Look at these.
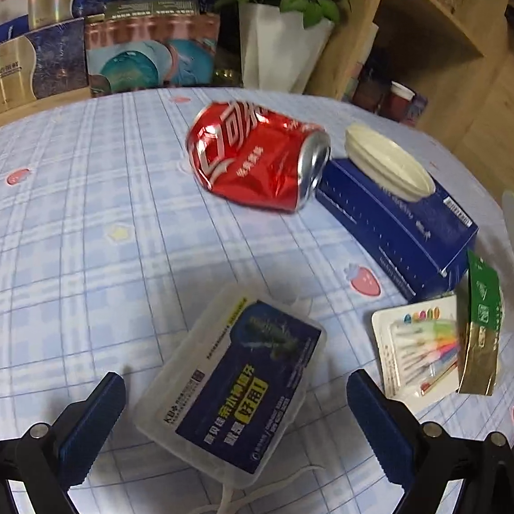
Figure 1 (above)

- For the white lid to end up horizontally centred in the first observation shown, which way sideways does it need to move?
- left
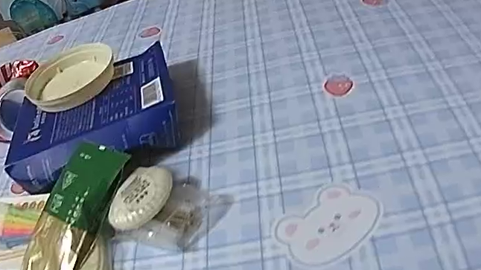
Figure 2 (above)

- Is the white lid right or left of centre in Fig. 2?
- left
